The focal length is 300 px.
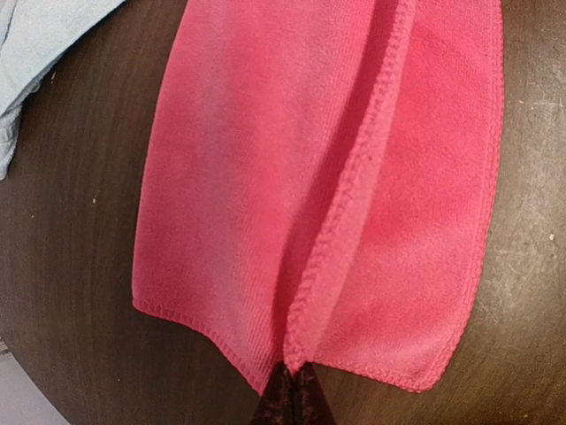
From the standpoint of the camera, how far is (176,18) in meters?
0.140

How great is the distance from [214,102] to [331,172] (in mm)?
69

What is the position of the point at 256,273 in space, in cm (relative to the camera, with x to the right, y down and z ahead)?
(-1.5, 2.3, 12.9)

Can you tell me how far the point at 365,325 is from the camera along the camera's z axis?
116mm

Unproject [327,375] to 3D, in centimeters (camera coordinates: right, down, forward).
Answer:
(1.7, 7.2, 12.5)

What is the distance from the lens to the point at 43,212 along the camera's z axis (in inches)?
7.54

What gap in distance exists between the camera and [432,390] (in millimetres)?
110

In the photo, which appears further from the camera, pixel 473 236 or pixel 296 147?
pixel 296 147

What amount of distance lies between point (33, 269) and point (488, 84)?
358 mm

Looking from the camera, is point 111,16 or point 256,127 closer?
point 256,127

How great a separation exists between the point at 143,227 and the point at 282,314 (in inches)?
3.55

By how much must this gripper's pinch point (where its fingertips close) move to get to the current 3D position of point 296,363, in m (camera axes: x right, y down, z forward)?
(0.001, -0.003, 0.004)

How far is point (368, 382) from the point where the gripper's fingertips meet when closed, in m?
0.048

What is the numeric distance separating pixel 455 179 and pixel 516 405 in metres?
0.115

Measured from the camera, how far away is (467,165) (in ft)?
0.331

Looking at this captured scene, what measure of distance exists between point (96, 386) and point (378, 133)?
272mm

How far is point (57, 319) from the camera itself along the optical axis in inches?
7.72

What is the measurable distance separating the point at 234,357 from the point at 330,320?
2.16 inches

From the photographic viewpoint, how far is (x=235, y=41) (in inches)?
5.14

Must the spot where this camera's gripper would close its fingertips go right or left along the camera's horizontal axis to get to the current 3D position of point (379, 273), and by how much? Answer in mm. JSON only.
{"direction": "right", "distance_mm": 35}

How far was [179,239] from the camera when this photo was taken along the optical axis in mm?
146

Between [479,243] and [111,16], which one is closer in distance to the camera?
[479,243]

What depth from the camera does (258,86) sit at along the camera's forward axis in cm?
12.9

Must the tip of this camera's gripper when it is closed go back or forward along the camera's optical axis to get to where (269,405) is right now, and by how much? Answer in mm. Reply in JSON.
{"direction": "back", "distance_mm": 28}

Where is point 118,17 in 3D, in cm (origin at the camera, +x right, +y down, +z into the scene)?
(-12.6, -14.9, 15.7)
